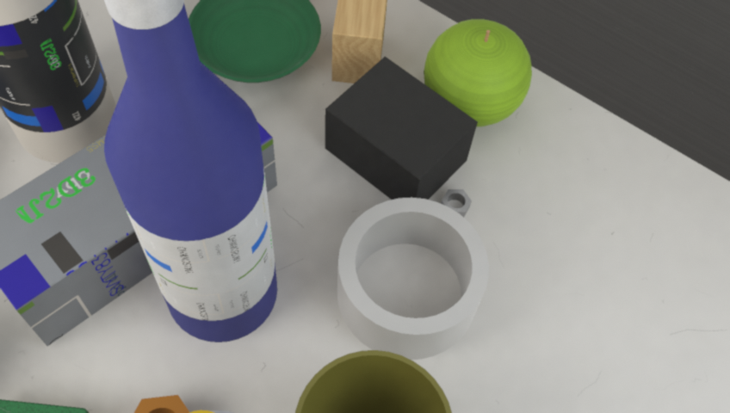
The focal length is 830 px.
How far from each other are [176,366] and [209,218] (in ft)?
0.58

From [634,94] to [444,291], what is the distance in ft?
1.76

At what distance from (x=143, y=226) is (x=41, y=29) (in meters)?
0.16

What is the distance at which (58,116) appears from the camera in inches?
22.35

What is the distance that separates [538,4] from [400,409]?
2.093ft

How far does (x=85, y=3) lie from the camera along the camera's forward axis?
691mm

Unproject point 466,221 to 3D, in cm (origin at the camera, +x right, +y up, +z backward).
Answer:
(6.7, -1.0, -55.1)

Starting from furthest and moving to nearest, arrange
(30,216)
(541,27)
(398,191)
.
1. (541,27)
2. (398,191)
3. (30,216)

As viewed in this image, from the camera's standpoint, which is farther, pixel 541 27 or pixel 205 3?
pixel 541 27

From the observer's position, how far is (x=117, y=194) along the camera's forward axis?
0.53 m

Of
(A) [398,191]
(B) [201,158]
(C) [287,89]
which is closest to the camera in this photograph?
(B) [201,158]

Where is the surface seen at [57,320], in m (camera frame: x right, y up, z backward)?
(-0.197, -0.073, -0.530)

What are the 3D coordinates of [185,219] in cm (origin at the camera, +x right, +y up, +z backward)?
(-8.7, -0.6, -40.2)

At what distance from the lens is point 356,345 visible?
1.822 feet

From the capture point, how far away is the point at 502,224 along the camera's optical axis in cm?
60.6

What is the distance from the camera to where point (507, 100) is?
1.965 ft

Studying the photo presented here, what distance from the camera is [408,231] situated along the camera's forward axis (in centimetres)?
57.7

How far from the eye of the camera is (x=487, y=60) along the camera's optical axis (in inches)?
23.12

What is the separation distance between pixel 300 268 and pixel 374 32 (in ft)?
0.60

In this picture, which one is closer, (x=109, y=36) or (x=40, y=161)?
(x=40, y=161)

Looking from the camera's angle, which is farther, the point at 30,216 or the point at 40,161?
the point at 40,161

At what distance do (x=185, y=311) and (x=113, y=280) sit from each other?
64 mm

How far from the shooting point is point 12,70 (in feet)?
1.70
